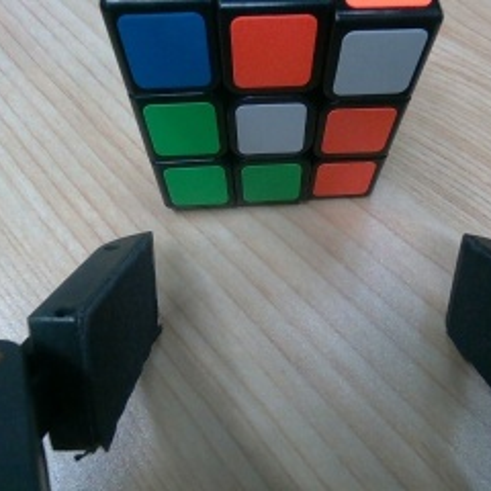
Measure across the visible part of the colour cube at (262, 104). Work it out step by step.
Real size: about 5.1 cm
Opposite edges: (131, 104), (408, 104)
Size in the image = 408 - 131 = 277 px
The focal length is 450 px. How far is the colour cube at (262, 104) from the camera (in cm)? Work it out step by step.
Depth = focal length * real size / size in the image = 450 * 5.1 / 277 = 8.3 cm
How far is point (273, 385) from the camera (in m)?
0.097
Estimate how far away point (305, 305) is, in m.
0.106
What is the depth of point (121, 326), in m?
0.069
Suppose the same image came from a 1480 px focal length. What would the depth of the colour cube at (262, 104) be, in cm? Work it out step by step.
Depth = focal length * real size / size in the image = 1480 * 5.1 / 277 = 27.2 cm
